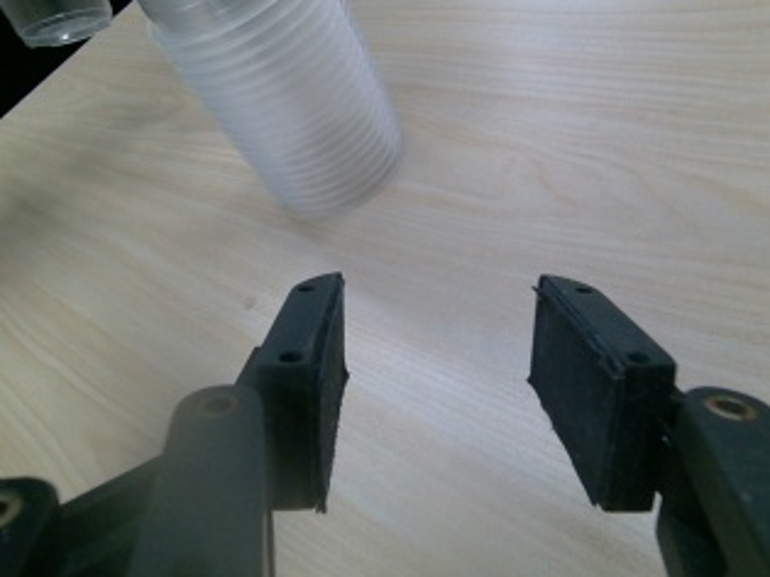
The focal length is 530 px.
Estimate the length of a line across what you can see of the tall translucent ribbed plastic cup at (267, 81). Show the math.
Real size ≈ 6.2 cm
Opposite edges: (218, 118), (350, 22)
Apparent size = √((350 − 218)² + (118 − 22)²) = 163 px
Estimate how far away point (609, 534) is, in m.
0.135
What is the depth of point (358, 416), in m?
0.179
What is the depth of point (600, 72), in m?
0.230
